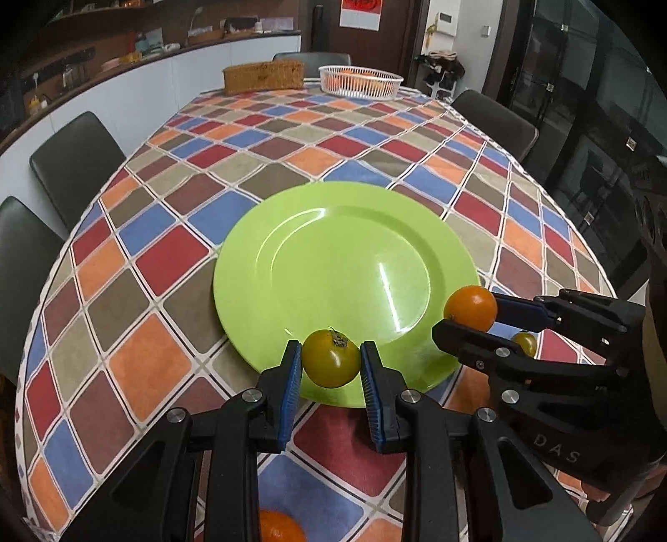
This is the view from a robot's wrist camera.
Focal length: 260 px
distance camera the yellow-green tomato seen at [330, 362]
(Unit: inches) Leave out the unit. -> 4.1
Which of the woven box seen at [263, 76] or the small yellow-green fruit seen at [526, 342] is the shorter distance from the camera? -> small yellow-green fruit
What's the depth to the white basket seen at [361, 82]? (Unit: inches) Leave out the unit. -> 22.1
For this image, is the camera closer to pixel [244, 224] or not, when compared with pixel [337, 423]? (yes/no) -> no
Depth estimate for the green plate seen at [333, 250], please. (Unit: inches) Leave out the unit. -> 8.8
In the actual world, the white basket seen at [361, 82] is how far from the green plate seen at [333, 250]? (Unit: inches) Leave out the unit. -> 25.5
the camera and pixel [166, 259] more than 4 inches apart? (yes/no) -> yes
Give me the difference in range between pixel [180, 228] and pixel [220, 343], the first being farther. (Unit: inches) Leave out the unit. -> 2.6
